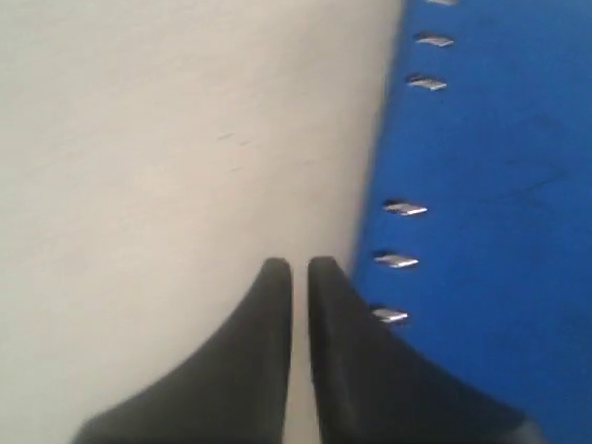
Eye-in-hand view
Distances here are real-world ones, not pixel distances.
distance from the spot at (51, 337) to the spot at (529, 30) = 21cm
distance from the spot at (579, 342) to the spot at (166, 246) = 14cm
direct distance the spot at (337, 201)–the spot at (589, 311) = 9cm
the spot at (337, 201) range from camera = 20cm
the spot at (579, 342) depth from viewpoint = 16cm
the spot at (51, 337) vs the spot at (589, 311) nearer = the spot at (589, 311)
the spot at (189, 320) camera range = 19cm
